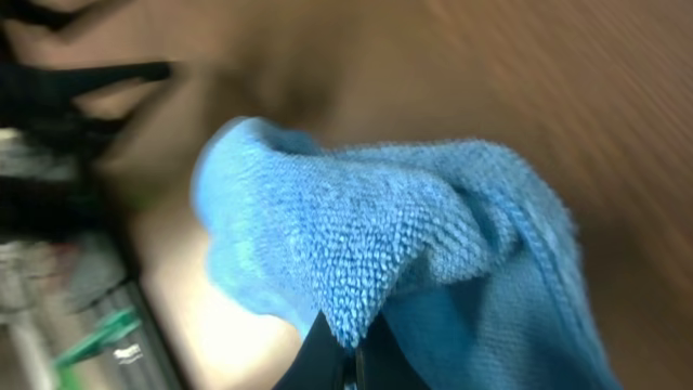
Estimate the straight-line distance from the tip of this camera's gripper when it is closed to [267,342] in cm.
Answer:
25.0

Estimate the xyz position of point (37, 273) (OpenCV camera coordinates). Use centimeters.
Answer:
(-29.9, 7.8, 34.0)

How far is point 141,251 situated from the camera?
35.8 cm

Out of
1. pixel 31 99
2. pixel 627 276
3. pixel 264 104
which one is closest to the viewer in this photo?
pixel 31 99

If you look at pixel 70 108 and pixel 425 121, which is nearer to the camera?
pixel 70 108

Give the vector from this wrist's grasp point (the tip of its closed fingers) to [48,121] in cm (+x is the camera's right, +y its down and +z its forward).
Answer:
(-16.9, -7.6, 10.5)

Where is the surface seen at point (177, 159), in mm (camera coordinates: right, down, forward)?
(-174, -35, 366)

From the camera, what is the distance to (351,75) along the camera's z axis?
1.104 feet

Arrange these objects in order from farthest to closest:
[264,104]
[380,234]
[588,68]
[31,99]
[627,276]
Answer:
1. [264,104]
2. [588,68]
3. [627,276]
4. [31,99]
5. [380,234]

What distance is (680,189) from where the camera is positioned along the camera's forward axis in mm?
263

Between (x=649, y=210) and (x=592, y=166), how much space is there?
50 mm

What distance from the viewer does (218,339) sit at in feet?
1.07

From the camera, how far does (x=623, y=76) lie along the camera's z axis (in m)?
0.28

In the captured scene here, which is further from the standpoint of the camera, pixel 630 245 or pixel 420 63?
pixel 420 63

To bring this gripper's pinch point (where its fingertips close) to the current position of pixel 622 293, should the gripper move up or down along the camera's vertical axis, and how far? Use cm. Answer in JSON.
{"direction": "down", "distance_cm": 4.0}

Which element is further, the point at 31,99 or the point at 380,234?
the point at 31,99

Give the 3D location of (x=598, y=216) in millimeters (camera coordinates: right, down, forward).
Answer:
(199, 18, 272)

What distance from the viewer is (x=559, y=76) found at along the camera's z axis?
0.29 metres

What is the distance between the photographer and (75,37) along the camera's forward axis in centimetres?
42.2

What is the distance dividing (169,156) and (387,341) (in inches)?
14.32

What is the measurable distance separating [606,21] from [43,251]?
551mm

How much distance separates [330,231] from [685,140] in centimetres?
32.4

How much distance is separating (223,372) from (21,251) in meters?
0.22

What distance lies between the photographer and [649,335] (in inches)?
9.97

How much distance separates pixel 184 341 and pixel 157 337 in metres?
0.03

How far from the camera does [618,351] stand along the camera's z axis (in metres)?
0.26

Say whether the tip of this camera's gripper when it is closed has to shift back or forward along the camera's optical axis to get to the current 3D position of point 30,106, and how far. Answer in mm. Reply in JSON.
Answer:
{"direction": "forward", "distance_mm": 96}
